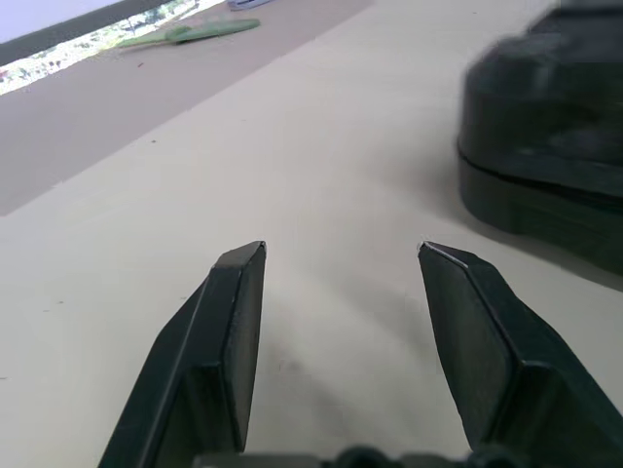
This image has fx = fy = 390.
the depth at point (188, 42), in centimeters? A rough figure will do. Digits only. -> 47
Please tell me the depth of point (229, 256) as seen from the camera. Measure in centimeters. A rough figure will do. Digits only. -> 9
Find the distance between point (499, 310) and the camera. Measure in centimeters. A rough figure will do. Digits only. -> 7
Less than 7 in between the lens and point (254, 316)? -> Yes
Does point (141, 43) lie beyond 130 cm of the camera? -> No
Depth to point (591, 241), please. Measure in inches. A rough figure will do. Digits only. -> 5
